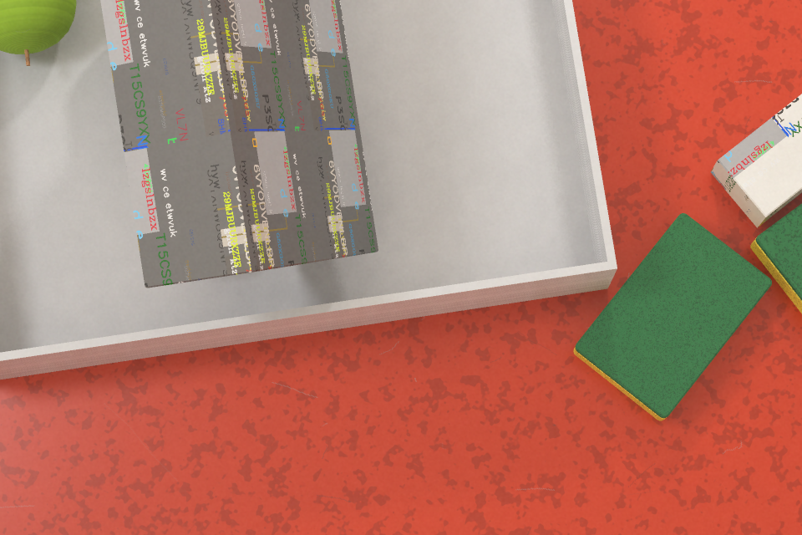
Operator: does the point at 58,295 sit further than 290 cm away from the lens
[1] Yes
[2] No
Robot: [2] No
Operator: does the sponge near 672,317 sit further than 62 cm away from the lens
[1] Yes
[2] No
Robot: [1] Yes
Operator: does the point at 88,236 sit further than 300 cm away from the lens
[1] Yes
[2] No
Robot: [2] No
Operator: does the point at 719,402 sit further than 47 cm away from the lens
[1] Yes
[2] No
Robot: [1] Yes
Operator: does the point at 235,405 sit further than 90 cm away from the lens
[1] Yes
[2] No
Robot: [1] Yes
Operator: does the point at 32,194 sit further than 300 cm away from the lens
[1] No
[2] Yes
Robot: [1] No
